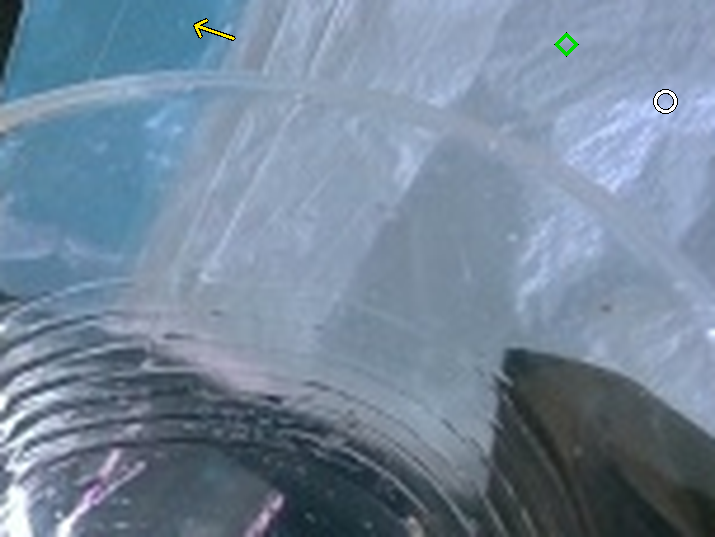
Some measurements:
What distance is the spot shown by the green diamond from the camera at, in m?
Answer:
Approximately 0.140 metres
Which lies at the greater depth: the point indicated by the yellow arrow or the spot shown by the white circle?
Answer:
The spot shown by the white circle
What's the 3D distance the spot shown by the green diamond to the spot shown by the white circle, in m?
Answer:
Approximately 0.016 metres
